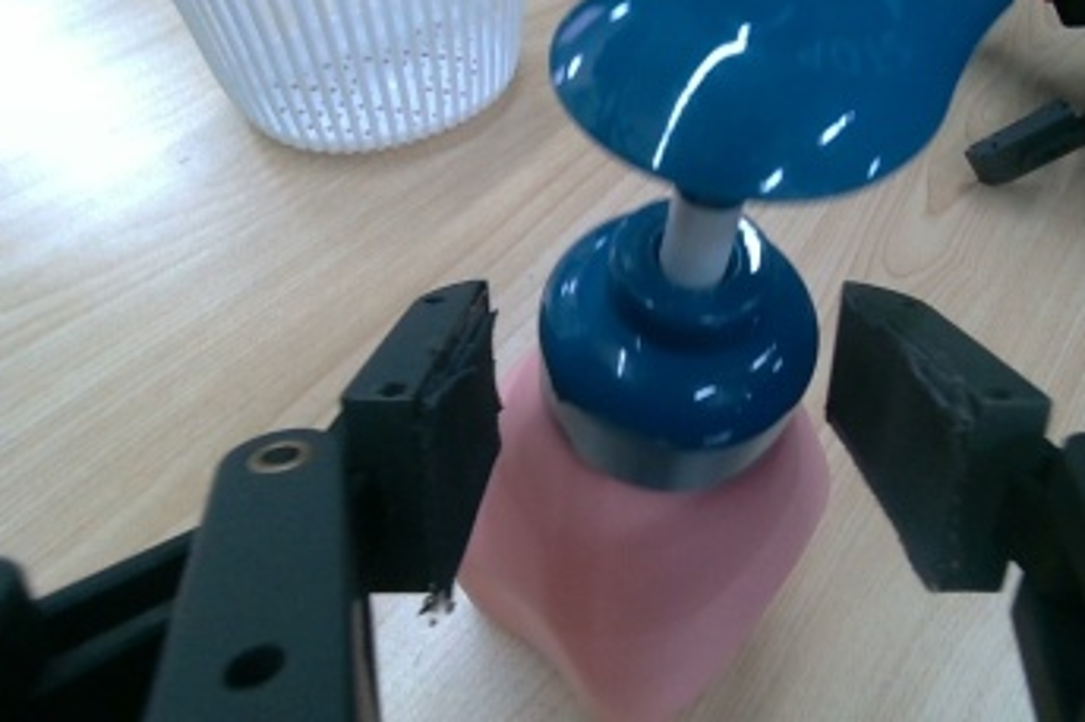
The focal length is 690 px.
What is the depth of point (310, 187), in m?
0.27
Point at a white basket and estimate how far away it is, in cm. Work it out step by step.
Pixel: (357, 52)
Endpoints: (206, 58), (515, 58)
Span in the image = 515 - 206 = 309 px
Real span: about 11.6 cm
Depth = focal length * real span / span in the image = 690 * 11.6 / 309 = 25.9 cm
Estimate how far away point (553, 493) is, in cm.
11.4
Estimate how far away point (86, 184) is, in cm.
26.5
